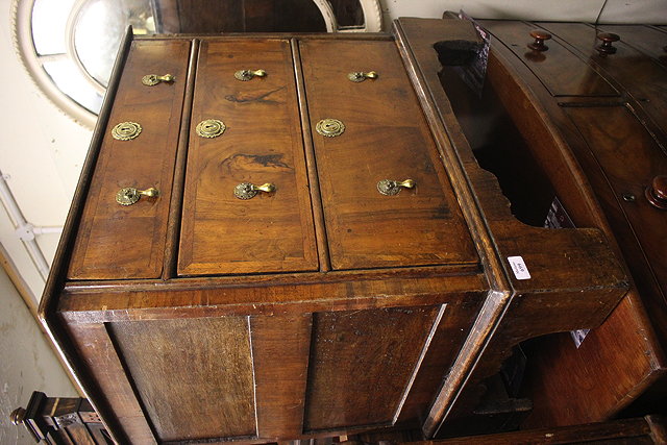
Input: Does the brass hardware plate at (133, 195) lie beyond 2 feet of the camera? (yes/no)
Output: Yes
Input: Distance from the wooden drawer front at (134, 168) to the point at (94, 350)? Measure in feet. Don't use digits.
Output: One foot
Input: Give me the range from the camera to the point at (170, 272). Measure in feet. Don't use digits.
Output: Four feet
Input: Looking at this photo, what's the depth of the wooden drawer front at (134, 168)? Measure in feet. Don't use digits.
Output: Four feet
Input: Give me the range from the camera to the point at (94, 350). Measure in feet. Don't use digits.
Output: Four feet
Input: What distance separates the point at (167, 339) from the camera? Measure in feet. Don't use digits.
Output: Four feet
